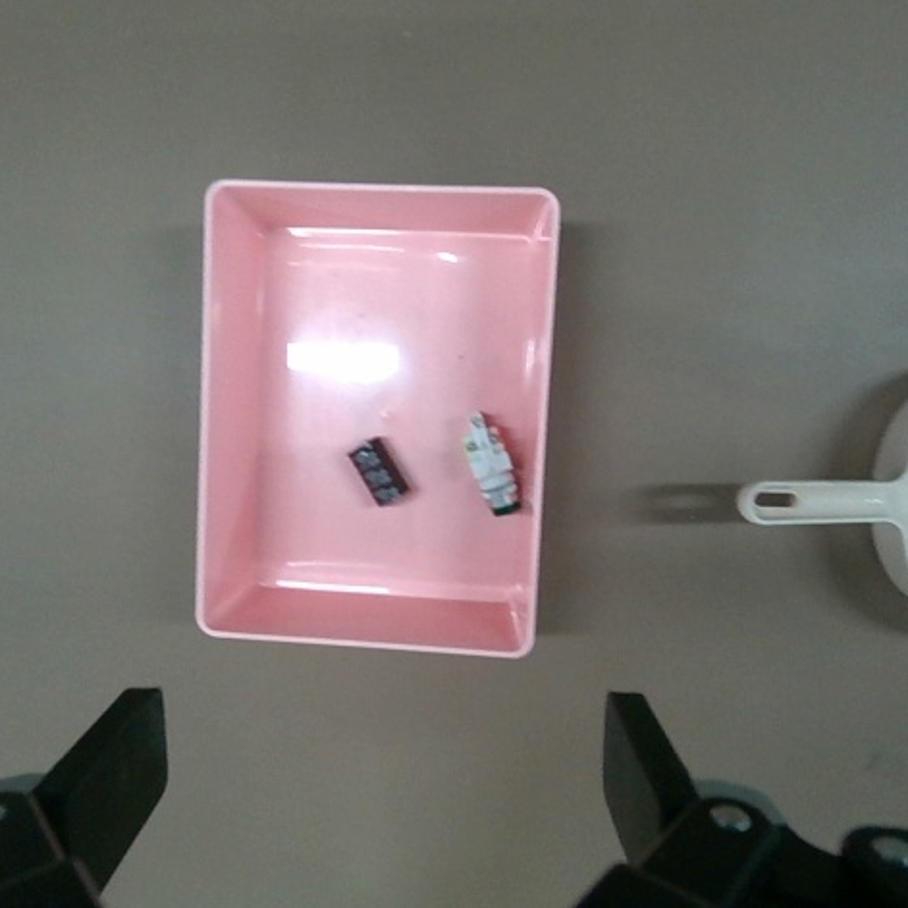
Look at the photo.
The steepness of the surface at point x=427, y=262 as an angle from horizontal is 0°.
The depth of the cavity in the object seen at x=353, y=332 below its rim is 9.5 cm.
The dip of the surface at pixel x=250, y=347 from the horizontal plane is 83°.
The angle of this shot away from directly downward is 5°.
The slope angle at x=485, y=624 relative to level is 83°.
